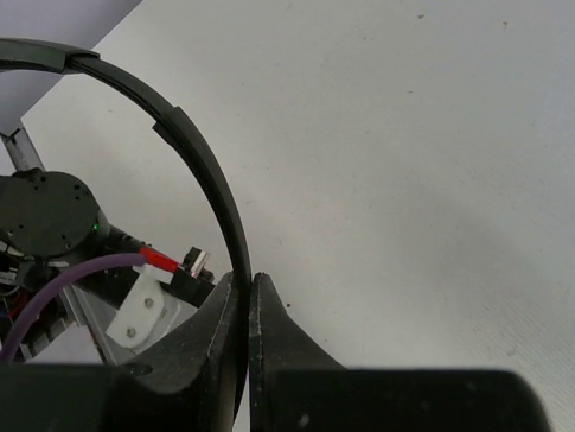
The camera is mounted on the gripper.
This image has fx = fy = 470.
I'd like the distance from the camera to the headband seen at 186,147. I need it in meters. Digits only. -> 0.120
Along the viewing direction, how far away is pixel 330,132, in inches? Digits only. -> 20.7
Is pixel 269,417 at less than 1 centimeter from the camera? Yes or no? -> no
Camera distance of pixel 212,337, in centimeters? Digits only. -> 9.0
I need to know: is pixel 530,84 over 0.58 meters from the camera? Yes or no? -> no
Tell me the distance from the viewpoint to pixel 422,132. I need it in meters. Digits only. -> 0.485
